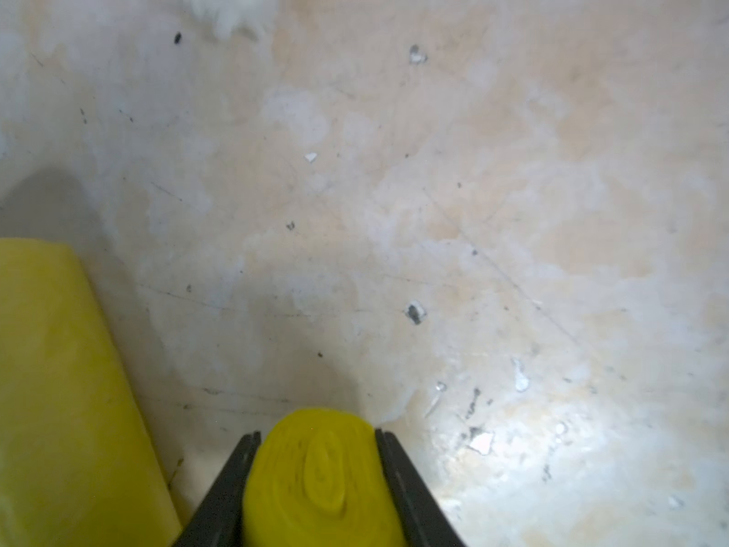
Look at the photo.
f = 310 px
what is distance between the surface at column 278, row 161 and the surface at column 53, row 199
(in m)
0.095 metres
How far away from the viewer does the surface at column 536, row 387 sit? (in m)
0.110 metres
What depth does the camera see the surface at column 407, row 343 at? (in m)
0.109 metres
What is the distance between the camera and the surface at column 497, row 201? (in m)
0.108 metres
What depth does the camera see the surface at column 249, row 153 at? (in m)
0.107 metres
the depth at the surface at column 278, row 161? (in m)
0.108 metres
